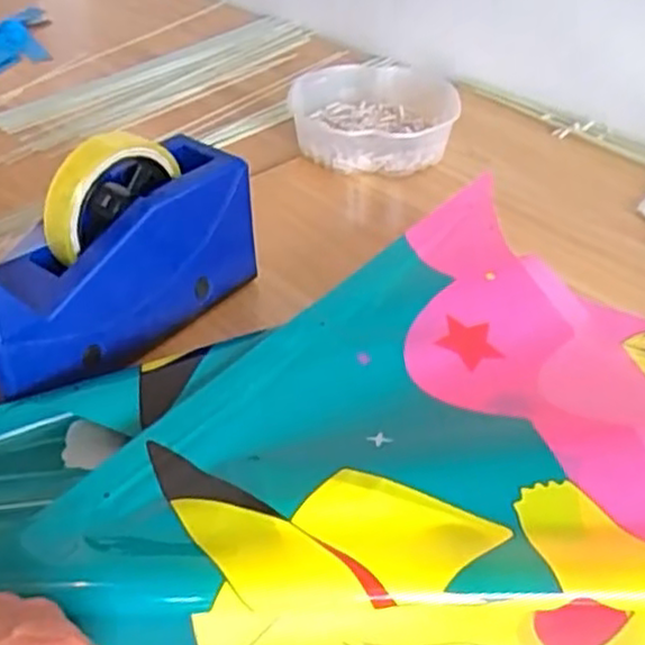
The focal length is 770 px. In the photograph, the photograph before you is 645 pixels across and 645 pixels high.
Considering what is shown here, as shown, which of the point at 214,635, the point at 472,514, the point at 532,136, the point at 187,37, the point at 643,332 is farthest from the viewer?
the point at 187,37

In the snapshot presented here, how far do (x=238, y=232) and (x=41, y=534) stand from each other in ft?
0.814

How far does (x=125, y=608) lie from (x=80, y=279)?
0.605ft

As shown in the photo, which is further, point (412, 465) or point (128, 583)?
point (412, 465)

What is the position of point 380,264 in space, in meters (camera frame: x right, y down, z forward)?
(0.039, -0.039, 0.523)

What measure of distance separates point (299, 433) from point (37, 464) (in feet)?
0.455

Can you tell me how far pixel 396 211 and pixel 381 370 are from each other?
0.241m

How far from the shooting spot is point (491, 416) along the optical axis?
43.9 cm

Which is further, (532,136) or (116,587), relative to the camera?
(532,136)

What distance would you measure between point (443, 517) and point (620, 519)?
0.300ft

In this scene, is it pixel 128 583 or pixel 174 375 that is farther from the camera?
pixel 174 375

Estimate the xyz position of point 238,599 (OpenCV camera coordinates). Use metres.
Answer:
(-0.037, 0.123, 0.340)

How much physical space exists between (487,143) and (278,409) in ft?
1.423

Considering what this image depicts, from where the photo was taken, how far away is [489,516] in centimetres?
38.2

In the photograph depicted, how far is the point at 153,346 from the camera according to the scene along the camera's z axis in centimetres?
49.1

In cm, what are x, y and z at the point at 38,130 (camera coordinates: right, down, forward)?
(-28.0, -18.9, 76.0)

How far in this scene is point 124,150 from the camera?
0.448 meters

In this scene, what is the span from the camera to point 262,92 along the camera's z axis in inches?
33.26

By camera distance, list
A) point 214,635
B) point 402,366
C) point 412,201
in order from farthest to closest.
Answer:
point 412,201, point 402,366, point 214,635

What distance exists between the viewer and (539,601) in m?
0.349

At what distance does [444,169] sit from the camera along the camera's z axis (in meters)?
0.711

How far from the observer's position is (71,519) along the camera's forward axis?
0.354m

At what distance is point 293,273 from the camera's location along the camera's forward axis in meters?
0.584
